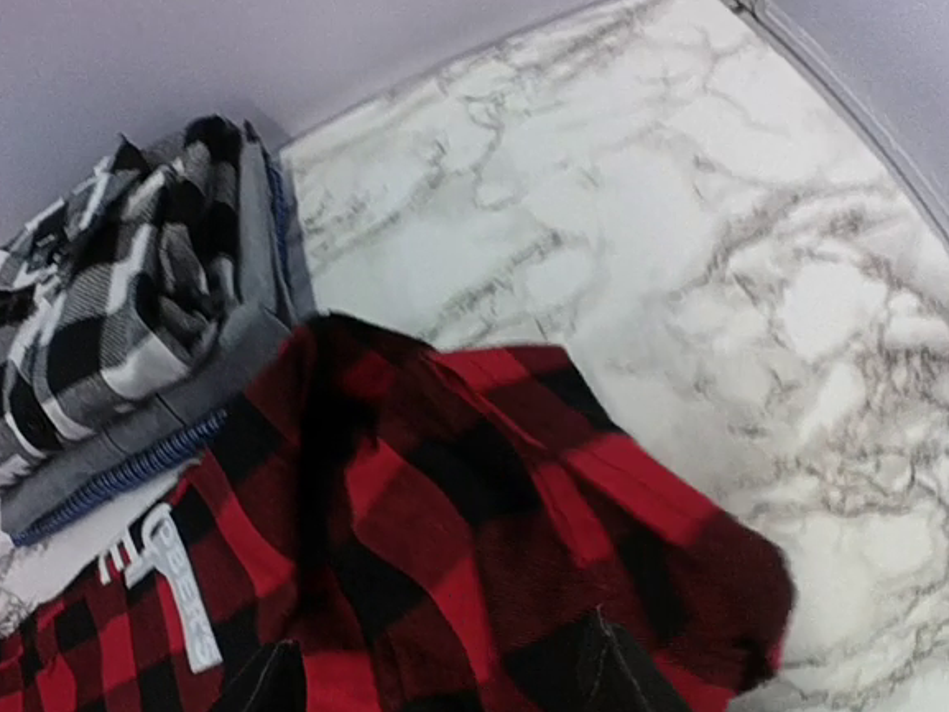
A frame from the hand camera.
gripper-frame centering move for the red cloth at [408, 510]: left by 0.6 centimeters, down by 4.9 centimeters
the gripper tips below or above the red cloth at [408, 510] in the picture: below
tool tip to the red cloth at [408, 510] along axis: 10.7 centimeters
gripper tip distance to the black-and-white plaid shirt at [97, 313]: 23.8 centimeters
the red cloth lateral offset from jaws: left by 0.6 centimeters
